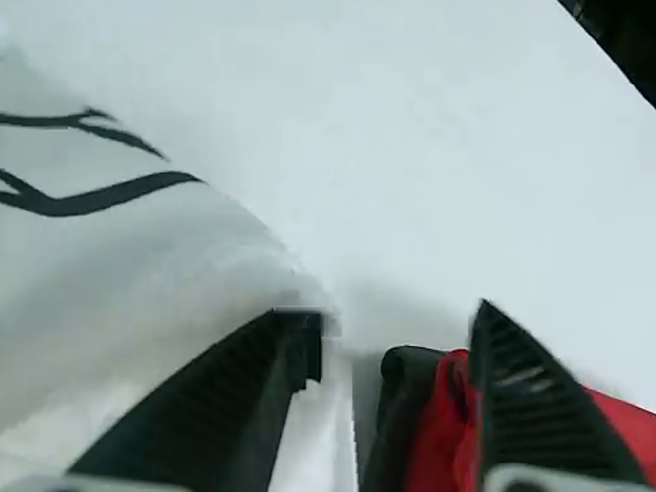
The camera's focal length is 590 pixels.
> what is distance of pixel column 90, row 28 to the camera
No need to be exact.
Roughly 8 inches from the viewpoint.
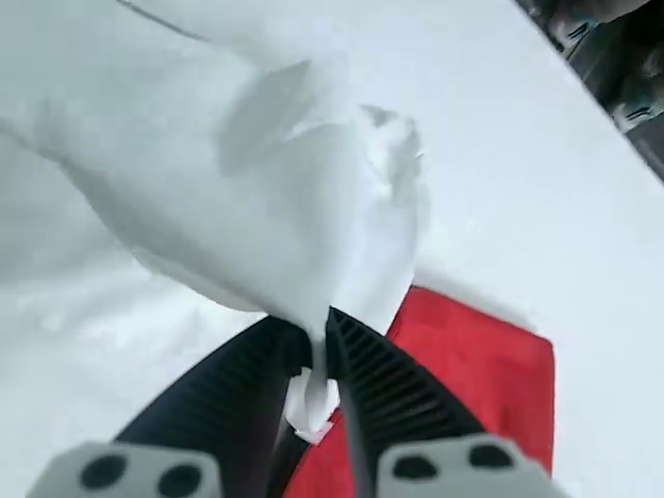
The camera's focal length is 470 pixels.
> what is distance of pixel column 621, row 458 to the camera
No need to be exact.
Roughly 14 inches from the viewpoint.
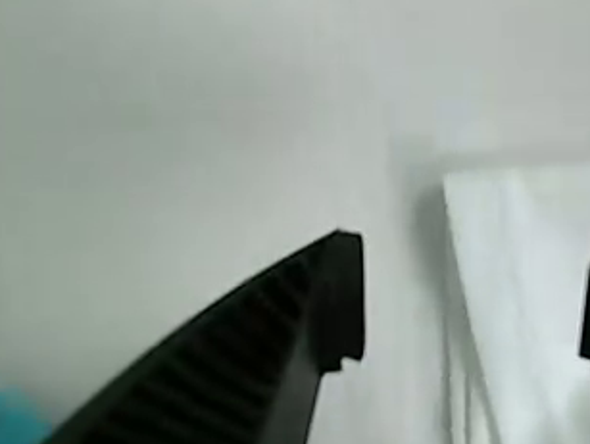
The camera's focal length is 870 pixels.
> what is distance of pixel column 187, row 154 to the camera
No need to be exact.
Roughly 9 inches from the viewpoint.
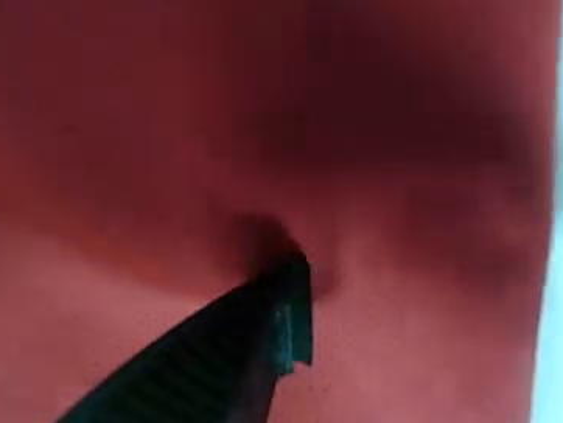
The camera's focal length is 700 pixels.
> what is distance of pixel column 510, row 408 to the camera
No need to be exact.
Roughly 6 inches from the viewpoint.
